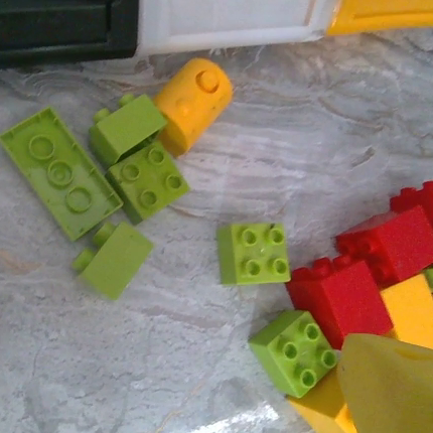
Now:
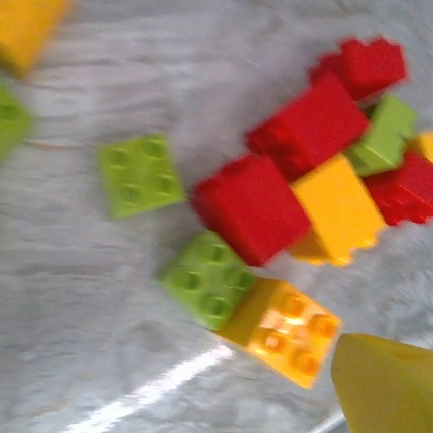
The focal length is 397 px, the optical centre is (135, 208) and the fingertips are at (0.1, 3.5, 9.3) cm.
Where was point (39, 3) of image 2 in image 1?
[212, 106]
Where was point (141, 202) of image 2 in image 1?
[258, 277]
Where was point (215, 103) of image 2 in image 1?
[316, 207]
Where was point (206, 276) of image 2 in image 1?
[300, 349]
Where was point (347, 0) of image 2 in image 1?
[426, 147]
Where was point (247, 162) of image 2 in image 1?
[345, 263]
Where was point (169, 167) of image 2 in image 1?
[284, 253]
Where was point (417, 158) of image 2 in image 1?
out of view
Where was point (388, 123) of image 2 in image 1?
out of view
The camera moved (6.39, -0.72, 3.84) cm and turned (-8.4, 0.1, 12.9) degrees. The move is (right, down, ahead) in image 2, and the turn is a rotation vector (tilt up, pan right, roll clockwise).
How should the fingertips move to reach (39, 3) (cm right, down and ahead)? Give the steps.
Same point in image 1: (212, 106)
Lens distortion: small
With the camera's turn undone = (212, 106) rotated by (8.4, -0.1, -12.9) degrees = (183, 26)
Shift in x = 183 − 39 = 144 px
Pixels from centre = 183 − 135 = 48 px
Depth = (focal length × move right − pixels from centre × move ahead) ÷ shift = (397 × 6.39 − 48 × 3.84) ÷ 144 = (2536.83 − 184.32) ÷ 144 = 2352.51 ÷ 144 = 16.3 cm
Right of the camera = (x − centre x) × depth ÷ focal length = (39 − 135) × 16.3 ÷ 397 = -3.9 cm
Down from the camera = (y − centre y) × depth ÷ focal length = (3 − 208) × 16.3 ÷ 397 = -8.4 cm
Offset = (right, down, depth) − fingertips = (-3.9, -8.4, 16.3) − (0.1, 3.5, 9.3) = (-4.0, -11.9, 7.0) cm
Between the fingers? no
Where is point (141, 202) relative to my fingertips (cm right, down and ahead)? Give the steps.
Same point in image 1: (258, 277)
Lens distortion: small
With the camera's turn undone = (258, 277) rotated by (8.4, -0.1, -12.9) degrees = (262, 190)
Shift in x = 262 − 141 = 121 px
Pixels from centre = 262 − 135 = 127 px
Depth = (focal length × move right − pixels from centre × move ahead) ÷ shift = (397 × 6.39 − 127 × 3.84) ÷ 121 = (2536.83 − 487.68) ÷ 121 = 2049.15 ÷ 121 = 16.9 cm
Right of the camera = (x − centre x) × depth ÷ focal length = (141 − 135) × 16.9 ÷ 397 = 0.3 cm
Down from the camera = (y − centre y) × depth ÷ focal length = (202 − 208) × 16.9 ÷ 397 = -0.3 cm
Offset = (right, down, depth) − fingertips = (0.3, -0.3, 16.9) − (0.1, 3.5, 9.3) = (0.2, -3.8, 7.6) cm
Between the fingers? no
